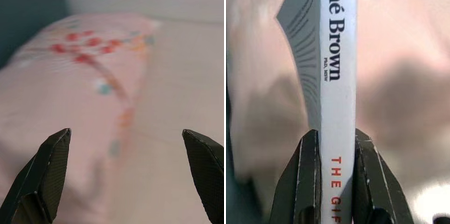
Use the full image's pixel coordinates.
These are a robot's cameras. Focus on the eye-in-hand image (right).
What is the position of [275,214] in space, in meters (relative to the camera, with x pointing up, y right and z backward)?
(-0.028, -0.018, -0.064)

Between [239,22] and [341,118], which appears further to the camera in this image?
[239,22]

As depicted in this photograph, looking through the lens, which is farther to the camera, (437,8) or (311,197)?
(437,8)

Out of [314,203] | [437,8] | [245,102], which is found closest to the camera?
[314,203]

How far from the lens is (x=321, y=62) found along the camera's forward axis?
71mm

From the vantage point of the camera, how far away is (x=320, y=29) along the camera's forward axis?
70mm

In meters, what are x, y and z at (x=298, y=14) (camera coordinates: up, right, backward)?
(0.049, -0.020, -0.117)

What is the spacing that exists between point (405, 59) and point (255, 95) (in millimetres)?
214

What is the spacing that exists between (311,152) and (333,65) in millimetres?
31

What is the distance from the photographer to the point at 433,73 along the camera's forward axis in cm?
31.8

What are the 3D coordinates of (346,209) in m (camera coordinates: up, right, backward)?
(-0.033, 0.003, -0.081)

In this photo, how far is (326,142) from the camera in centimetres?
7.5

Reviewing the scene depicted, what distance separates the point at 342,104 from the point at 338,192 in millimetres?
30

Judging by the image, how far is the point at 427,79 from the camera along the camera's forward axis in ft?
1.039

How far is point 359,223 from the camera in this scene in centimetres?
7.6

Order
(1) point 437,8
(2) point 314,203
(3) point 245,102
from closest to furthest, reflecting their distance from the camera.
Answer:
(2) point 314,203
(3) point 245,102
(1) point 437,8

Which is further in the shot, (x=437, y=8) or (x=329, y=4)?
(x=437, y=8)

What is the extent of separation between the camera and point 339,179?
0.078 meters

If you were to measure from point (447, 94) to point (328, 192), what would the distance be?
0.951 ft

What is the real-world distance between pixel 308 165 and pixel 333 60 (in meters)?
0.035

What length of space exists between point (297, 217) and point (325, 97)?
35mm

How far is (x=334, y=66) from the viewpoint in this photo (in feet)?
0.235

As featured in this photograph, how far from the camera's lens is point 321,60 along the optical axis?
71 mm
